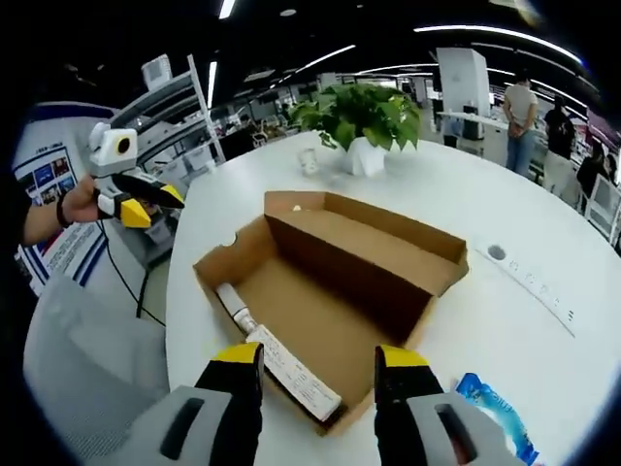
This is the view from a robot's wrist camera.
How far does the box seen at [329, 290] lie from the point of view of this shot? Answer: approx. 30.1 centimetres
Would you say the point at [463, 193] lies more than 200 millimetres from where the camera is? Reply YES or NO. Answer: YES
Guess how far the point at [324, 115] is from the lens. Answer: approx. 48.0 centimetres
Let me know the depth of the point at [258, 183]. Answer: approx. 75.0 centimetres
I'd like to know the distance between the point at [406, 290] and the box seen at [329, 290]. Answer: approx. 13.4 centimetres
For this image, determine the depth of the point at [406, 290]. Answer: approx. 18.9 centimetres
